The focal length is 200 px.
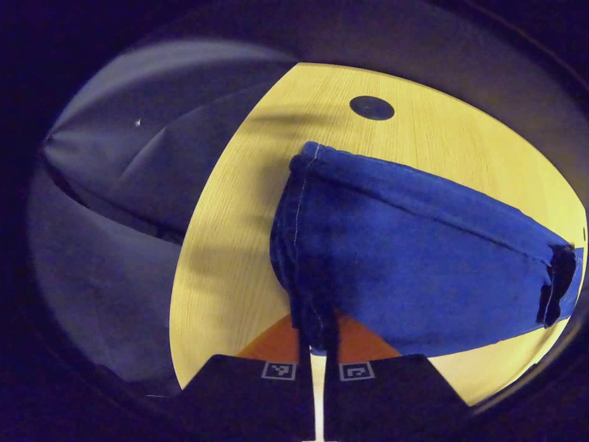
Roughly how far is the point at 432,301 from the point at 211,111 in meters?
0.442

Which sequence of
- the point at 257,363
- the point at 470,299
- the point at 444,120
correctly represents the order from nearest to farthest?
the point at 257,363 → the point at 470,299 → the point at 444,120

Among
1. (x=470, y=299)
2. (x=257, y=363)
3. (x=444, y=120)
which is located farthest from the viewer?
(x=444, y=120)

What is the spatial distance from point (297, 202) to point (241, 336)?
133 millimetres

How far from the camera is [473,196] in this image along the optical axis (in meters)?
0.129

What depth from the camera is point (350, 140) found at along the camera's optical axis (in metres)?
0.170

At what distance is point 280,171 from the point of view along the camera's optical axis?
0.168 m

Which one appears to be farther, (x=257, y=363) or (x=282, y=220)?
(x=282, y=220)

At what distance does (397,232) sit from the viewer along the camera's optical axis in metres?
0.136

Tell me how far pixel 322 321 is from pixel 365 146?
0.574ft

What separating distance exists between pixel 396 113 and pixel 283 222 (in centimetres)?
19.1

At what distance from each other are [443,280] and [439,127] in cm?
19.8

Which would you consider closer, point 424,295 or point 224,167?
point 424,295

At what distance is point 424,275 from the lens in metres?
0.122

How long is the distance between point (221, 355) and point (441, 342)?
0.541ft

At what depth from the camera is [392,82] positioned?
188 mm

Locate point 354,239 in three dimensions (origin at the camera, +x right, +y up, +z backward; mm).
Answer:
(45, -16, -141)

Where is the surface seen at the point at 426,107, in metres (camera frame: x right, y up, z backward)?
(0.166, 0.175, -0.172)

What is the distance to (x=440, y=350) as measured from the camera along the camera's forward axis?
0.310 feet

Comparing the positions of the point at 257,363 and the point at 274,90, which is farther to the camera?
the point at 274,90

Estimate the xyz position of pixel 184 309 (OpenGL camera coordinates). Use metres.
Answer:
(-0.103, -0.088, -0.140)

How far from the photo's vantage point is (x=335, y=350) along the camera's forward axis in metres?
0.079

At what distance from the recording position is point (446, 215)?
131 mm
